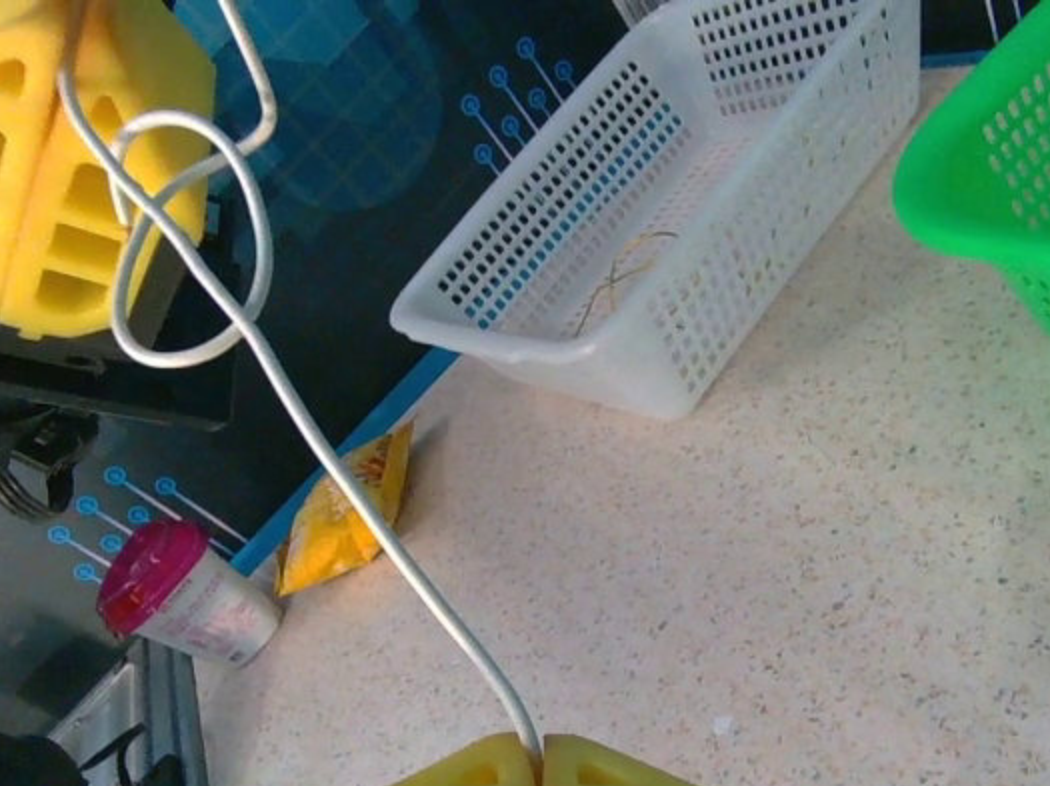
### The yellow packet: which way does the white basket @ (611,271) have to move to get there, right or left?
left

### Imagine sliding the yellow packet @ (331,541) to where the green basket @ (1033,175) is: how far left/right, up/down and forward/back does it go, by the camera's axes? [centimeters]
right by 36.6, up by 17.6, back by 22.6

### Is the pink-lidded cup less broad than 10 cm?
Yes.

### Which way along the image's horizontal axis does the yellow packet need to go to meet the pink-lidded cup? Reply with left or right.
left

